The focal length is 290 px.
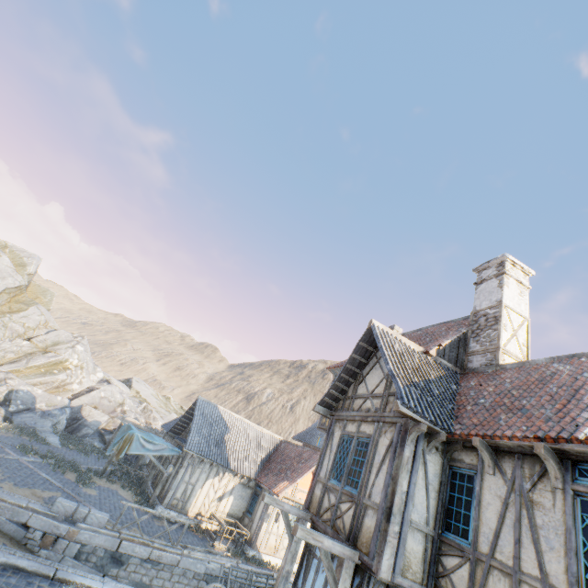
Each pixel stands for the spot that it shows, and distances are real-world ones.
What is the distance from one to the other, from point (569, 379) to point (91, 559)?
55.5 ft

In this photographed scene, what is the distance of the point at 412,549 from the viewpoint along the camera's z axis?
19.4ft

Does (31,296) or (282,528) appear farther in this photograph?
(31,296)

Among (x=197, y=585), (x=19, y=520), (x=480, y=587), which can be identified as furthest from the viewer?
(x=197, y=585)

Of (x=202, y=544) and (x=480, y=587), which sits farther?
(x=202, y=544)

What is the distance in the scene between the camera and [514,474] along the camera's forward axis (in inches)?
215

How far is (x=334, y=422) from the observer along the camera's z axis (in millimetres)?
10070

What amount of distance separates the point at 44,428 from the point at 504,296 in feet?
94.3

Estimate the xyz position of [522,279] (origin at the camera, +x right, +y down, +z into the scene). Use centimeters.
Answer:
(880, -55, 1133)

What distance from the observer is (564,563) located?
4320mm

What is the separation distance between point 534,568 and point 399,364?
14.8 feet

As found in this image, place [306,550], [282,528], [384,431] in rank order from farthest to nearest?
1. [282,528]
2. [306,550]
3. [384,431]

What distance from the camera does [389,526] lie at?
5.95 meters

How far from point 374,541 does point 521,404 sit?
430 centimetres

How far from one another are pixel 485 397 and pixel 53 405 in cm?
2956

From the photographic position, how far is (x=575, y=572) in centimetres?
416

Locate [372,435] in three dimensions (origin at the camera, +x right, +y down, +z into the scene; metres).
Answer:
(2.10, 3.77, 7.86)

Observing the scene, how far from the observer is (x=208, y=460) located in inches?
722

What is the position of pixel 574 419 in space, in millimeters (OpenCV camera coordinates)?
(4941, 2208, 5176)

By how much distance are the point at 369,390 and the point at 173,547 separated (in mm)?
11779

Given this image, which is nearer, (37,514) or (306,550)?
(306,550)

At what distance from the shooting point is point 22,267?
29609 mm

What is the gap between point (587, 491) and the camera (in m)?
4.47
